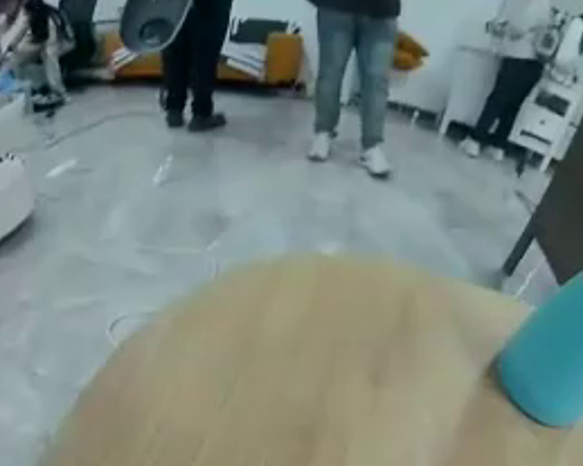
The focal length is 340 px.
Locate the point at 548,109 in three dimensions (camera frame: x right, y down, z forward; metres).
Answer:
(1.888, -1.084, 2.327)

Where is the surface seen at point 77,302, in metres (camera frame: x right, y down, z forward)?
(-0.563, 0.149, 0.822)

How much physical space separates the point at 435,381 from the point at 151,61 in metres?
3.283

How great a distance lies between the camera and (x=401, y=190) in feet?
5.263

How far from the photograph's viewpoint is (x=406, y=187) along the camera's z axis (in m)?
1.637

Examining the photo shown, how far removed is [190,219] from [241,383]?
105.9 cm

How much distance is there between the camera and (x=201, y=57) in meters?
1.824

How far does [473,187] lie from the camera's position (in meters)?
1.810

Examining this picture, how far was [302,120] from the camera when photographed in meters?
2.384

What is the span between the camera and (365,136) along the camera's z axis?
173.2 cm

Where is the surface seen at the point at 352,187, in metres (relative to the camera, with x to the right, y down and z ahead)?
(0.261, -0.202, 1.540)

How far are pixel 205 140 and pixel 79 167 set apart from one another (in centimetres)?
63.4

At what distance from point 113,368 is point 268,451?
0.374 feet

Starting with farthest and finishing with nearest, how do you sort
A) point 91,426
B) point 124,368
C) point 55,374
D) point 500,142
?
point 500,142
point 55,374
point 124,368
point 91,426

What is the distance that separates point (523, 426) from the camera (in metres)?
0.173

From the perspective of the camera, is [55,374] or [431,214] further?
[431,214]

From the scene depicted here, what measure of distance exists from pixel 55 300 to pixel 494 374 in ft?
3.274

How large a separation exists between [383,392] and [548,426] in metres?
0.127

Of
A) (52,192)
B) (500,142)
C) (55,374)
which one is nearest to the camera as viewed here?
(55,374)

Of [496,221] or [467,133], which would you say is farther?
[467,133]

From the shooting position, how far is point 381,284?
0.950ft

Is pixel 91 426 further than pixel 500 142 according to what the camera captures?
No

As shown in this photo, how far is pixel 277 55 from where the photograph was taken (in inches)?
108.62
